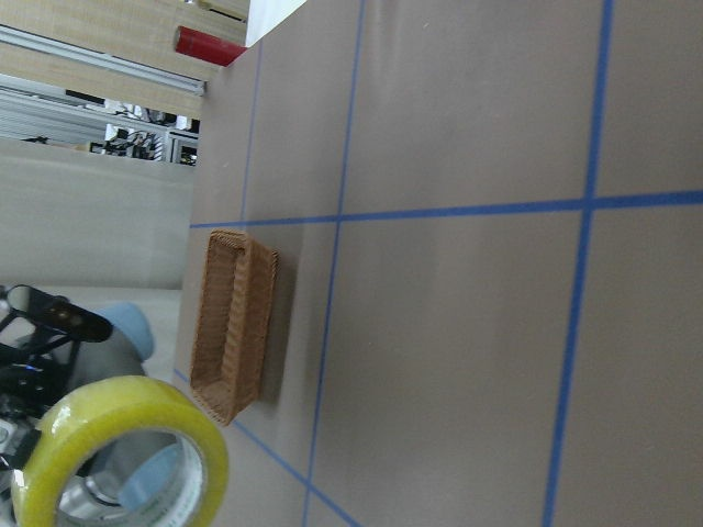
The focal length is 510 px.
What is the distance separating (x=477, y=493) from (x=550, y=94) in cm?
38.8

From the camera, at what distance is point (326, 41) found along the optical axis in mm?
819

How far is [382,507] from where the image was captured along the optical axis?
0.61 meters

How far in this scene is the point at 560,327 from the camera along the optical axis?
17.31 inches

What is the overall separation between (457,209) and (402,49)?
244 mm

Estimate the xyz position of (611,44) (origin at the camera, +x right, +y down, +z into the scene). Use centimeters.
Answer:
(21.7, -18.2, 42.3)

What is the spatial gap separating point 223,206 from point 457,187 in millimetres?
720

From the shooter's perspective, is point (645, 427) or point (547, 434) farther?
point (547, 434)

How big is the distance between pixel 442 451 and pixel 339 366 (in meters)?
0.21

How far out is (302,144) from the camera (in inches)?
33.83

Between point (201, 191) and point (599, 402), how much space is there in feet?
3.60

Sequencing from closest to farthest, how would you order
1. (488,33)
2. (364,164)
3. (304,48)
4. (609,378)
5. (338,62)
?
1. (609,378)
2. (488,33)
3. (364,164)
4. (338,62)
5. (304,48)

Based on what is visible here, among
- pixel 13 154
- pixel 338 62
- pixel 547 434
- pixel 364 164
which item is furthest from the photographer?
pixel 13 154

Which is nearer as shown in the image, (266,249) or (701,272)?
(701,272)

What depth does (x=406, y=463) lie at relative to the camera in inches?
23.00

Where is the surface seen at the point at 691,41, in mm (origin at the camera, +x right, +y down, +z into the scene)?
(251, -163, 371)

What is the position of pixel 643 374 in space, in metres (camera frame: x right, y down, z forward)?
(0.219, 0.085, 0.380)

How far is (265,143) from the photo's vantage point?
989 mm

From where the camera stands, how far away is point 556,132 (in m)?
0.46

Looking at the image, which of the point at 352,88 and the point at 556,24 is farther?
the point at 352,88

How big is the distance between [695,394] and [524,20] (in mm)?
368

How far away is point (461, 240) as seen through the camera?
543 mm

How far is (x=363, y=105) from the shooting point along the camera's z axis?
0.72 meters
